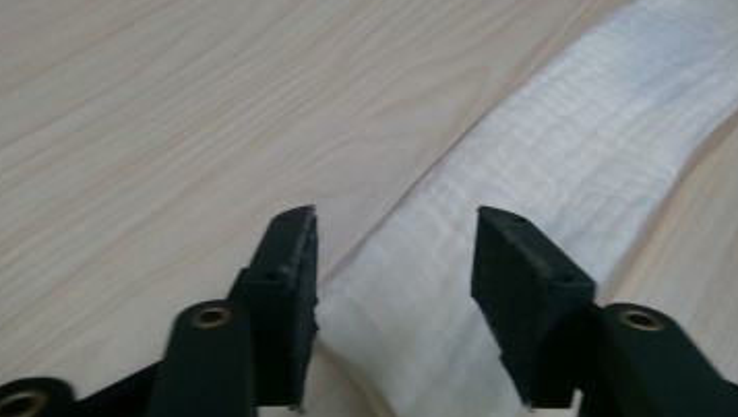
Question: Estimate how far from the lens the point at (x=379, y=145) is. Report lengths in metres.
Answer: The point at (x=379, y=145) sits about 0.206 metres away.

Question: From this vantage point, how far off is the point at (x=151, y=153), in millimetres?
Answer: It's about 200 millimetres away.

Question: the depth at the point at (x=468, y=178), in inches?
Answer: Estimated at 7.8 inches.

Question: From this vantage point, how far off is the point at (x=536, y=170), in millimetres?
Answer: Close to 200 millimetres.

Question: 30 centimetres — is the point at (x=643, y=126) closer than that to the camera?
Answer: yes

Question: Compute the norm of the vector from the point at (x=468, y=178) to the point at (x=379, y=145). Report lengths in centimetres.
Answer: They're about 4.2 centimetres apart.

